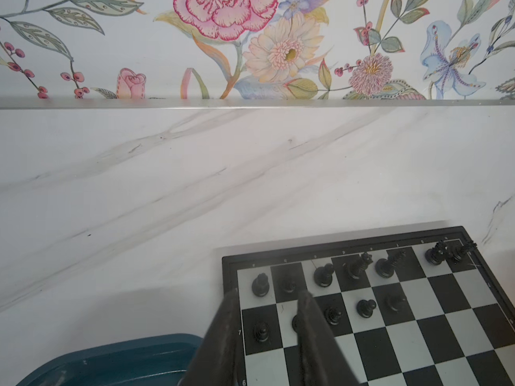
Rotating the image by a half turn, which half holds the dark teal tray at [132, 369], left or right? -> right
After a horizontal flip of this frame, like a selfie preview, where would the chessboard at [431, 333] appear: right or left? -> left
